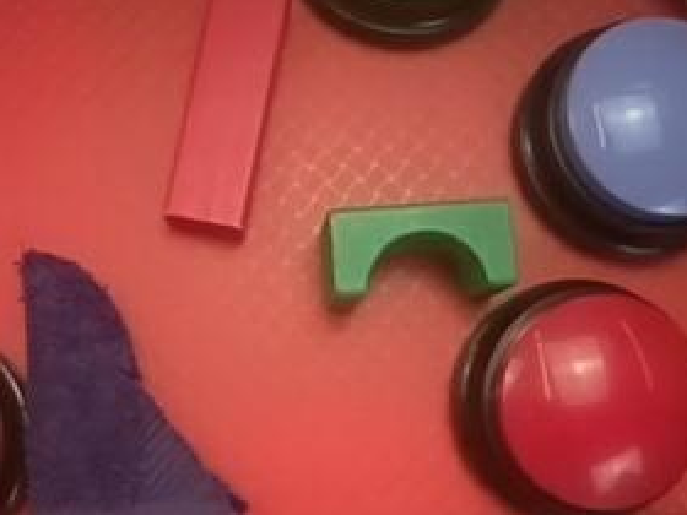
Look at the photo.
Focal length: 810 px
How far back from the lens is the surface at [89, 207] (centimetres)? A rough figure will do.
about 30 cm

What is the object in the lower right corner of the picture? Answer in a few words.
A red domed push button

Give the depth of the small dark green arch block at [428, 241] relative to the camera. (in centimetres) A rough figure will do.
about 29 cm

In the actual world, the surface at [386, 452] is how far from the surface at [62, 248] (centimetres)? A rough figure will do.
about 14 cm

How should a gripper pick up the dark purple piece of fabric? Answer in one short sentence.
Pinch a fold or edge of the cloth and lift gently, since it is soft and will droop.

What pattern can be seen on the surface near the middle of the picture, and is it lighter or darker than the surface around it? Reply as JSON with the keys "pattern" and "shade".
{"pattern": "crisscross net of lines", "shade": "lighter"}

